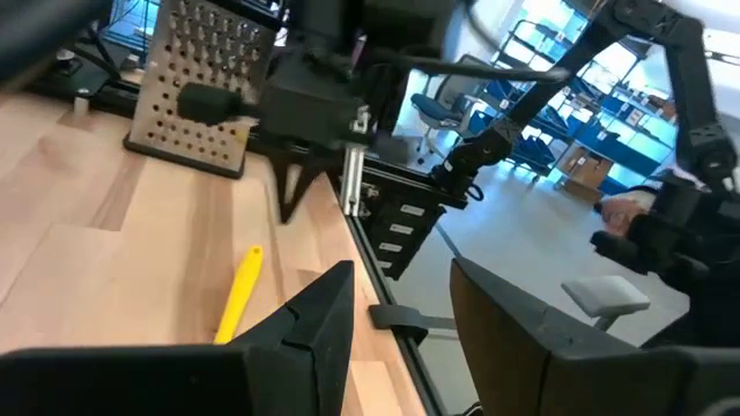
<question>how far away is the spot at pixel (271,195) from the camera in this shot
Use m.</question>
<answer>Estimated at 0.449 m.</answer>
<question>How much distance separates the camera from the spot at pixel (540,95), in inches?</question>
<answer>I'd estimate 23.1 in.</answer>
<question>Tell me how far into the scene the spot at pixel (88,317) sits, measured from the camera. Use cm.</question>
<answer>Approximately 23.4 cm.</answer>
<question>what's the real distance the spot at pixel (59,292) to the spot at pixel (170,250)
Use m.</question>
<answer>Around 0.082 m, point to point.</answer>
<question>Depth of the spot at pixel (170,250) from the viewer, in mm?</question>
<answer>I'd estimate 310 mm.</answer>
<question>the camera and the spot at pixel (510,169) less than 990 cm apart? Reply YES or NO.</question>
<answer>YES.</answer>
